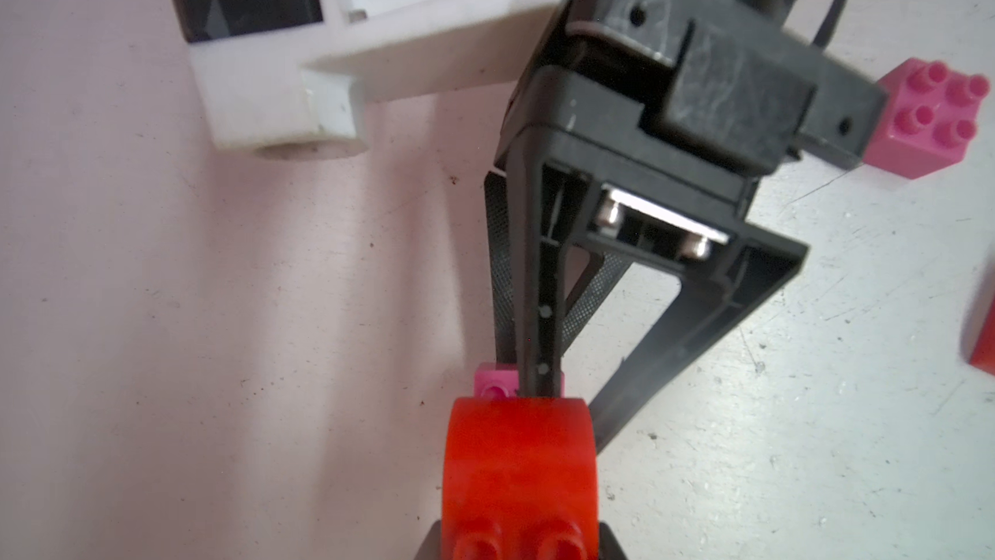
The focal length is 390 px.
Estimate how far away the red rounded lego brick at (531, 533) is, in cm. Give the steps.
Physical size ≈ 3.0 cm
Edges: (442, 532), (598, 535)
Size in the image = sqrt((598 - 442)^2 + (535 - 532)^2) = 156 px
Distance = focal length * physical size / size in the image = 390 * 3.0 / 156 = 7.5 cm
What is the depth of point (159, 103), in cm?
17.9
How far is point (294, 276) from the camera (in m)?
0.18
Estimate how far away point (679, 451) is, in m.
0.17
